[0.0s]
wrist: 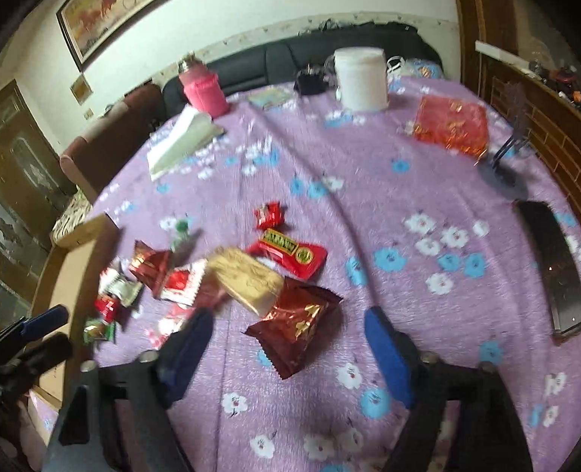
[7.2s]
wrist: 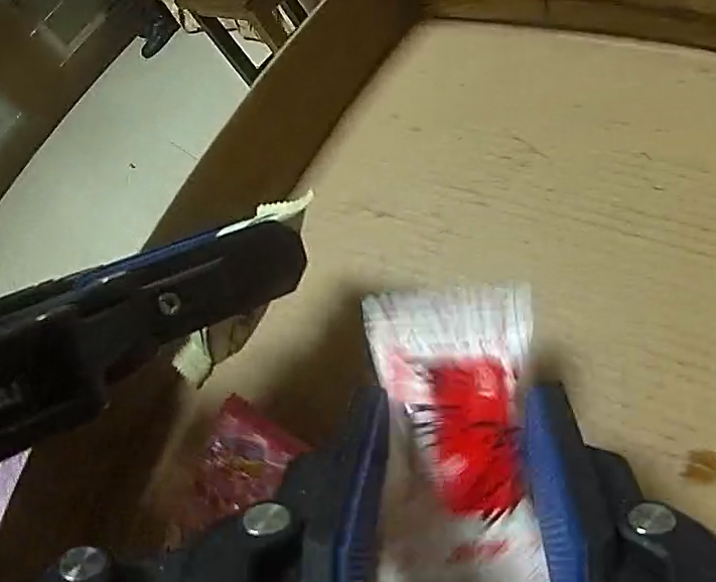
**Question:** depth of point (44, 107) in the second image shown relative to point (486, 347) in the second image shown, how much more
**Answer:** Estimated 251.0 centimetres.

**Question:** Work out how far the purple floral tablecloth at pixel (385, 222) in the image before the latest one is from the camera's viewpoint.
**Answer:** Around 19.8 centimetres.

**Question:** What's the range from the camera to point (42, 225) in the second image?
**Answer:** Looks like 221.3 centimetres.

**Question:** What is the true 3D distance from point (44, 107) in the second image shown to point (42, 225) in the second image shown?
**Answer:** About 81.3 centimetres, straight-line.

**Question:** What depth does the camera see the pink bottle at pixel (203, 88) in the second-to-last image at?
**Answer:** It's about 41.1 centimetres away.

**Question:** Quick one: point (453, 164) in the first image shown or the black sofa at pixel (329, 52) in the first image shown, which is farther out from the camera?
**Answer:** Probably the black sofa at pixel (329, 52) in the first image shown.

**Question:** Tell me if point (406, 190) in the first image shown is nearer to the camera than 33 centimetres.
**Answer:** yes

